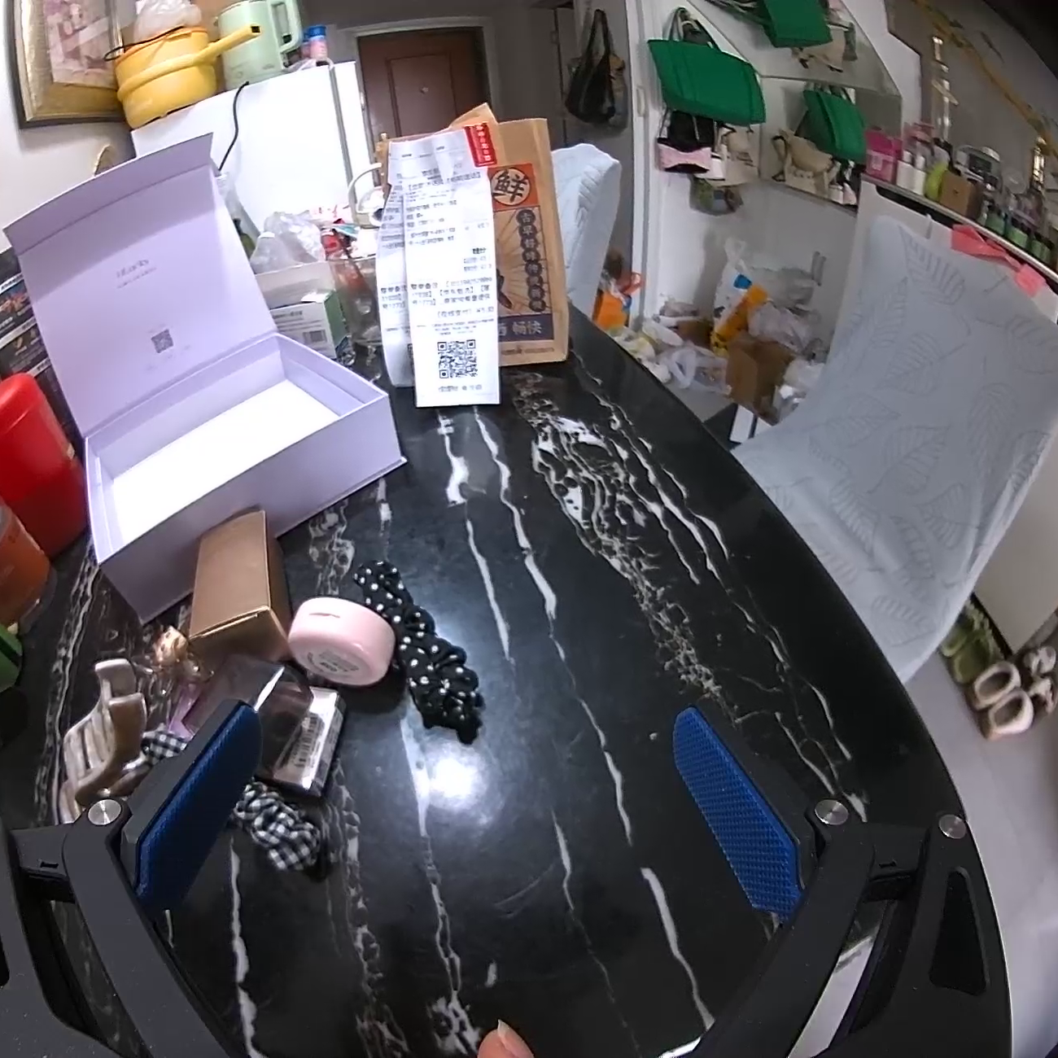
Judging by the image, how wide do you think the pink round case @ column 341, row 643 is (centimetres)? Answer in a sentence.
To fit around the pink round case @ column 341, row 643, the fingers should spread 4.9 centimetres.
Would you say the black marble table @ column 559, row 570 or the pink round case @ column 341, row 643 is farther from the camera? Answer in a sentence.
Of the pair the black marble table @ column 559, row 570 and the pink round case @ column 341, row 643, the one farther out is the black marble table.
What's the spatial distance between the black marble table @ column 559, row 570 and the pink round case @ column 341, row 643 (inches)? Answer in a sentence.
The distance of the black marble table @ column 559, row 570 from the pink round case @ column 341, row 643 is about 5.2 inches.
